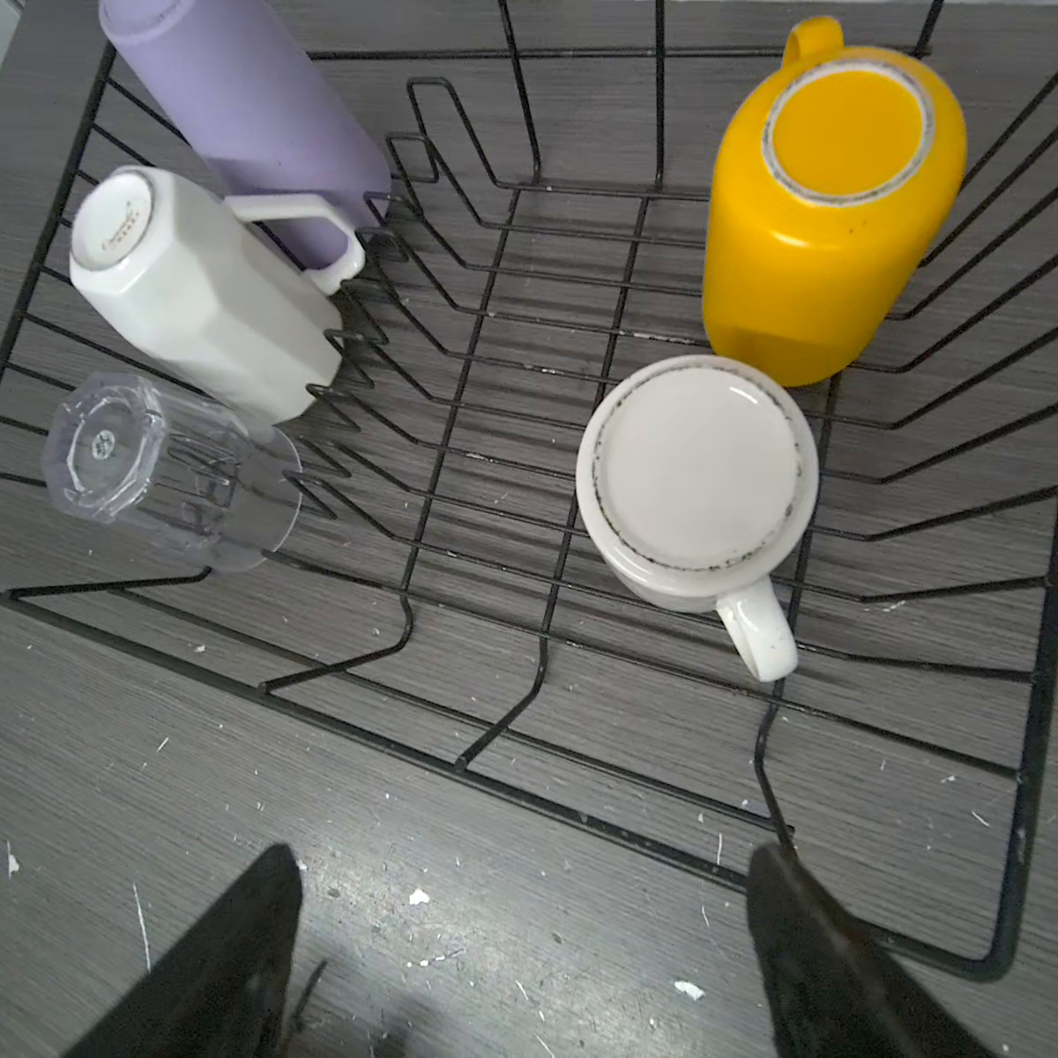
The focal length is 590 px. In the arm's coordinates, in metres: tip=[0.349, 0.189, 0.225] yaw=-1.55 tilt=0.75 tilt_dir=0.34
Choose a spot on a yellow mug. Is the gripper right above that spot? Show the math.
Yellow mug: at (838, 174)
Going straight down, the gripper lands at: (654, 752)
Gap right in the picture ≈ 0.078 m
Gap up in the picture ≈ 0.179 m
Picture right, in the arm's axes = (cos(yaw), sin(yaw)) = (cos(-1.55), sin(-1.55)) = (0.021, -1.000)
Picture up, in the arm's axes = (-sin(yaw), cos(yaw)) = (1.000, 0.021)
Move = gap right × picture right + gap up × picture up = 0.078 × (0.021, -1.000) + 0.179 × (1.000, 0.021) = (0.181, -0.074) m
New position = tip + move = (0.349, 0.189) + (0.181, -0.074) = (0.530, 0.115) m
Distance to move = √(0.181² + (-0.074)²) = 0.196 m
Lined up (within 0.02 m)? 0.196 ≥ 0.02, so no
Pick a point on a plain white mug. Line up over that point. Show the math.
Plain white mug: at (696, 457)
Going straight down, the gripper lands at: (654, 752)
Gap right in the picture ≈ 0.028 m
Gap up in the picture ≈ 0.099 m
Picture right, in the arm's axes = (cos(yaw), sin(yaw)) = (cos(-1.55), sin(-1.55)) = (0.021, -1.000)
Picture up, in the arm's axes = (-sin(yaw), cos(yaw)) = (1.000, 0.021)
Move = gap right × picture right + gap up × picture up = 0.028 × (0.021, -1.000) + 0.099 × (1.000, 0.021) = (0.100, -0.026) m
New position = tip + move = (0.349, 0.189) + (0.100, -0.026) = (0.449, 0.163) m
Distance to move = √(0.100² + (-0.026)²) = 0.103 m
Lined up to begin with (within 0.02 m)? 0.103 ≥ 0.02, so no
